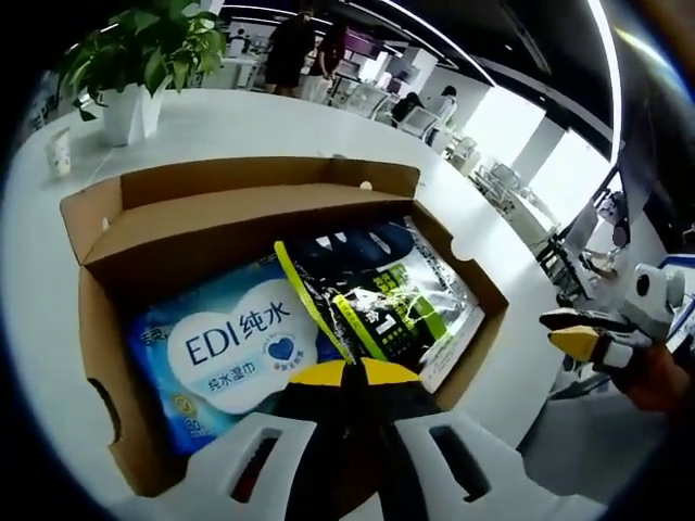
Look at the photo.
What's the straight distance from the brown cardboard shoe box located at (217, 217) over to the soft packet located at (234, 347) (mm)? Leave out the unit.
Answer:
84
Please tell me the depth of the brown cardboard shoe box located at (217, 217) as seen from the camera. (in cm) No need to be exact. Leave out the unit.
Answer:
13
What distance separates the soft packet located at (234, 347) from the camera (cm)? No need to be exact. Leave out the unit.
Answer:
12
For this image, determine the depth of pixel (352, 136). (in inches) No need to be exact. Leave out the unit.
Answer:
25
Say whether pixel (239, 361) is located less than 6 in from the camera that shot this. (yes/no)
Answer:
Yes
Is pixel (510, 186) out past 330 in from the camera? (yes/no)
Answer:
No
